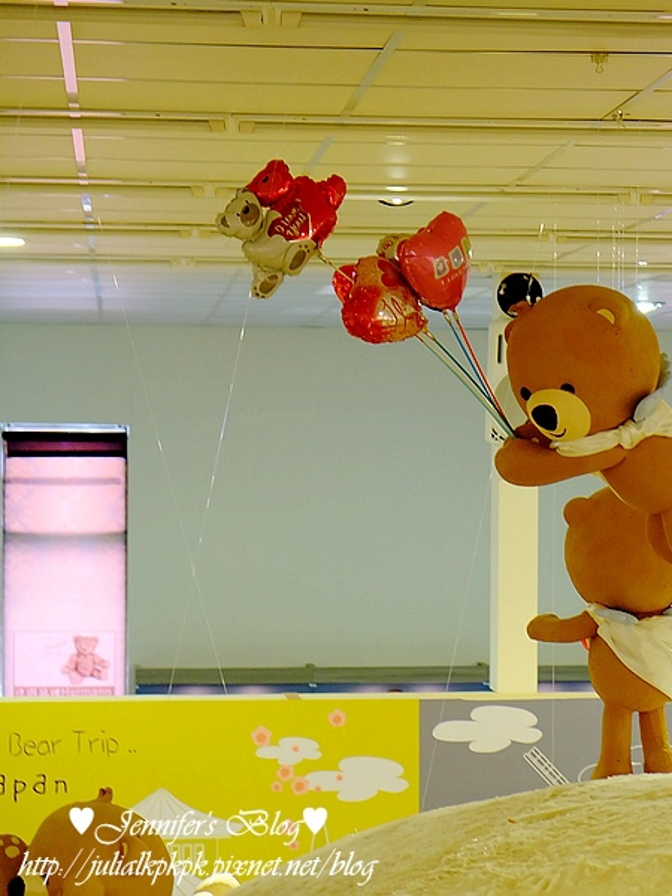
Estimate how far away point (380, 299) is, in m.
6.895
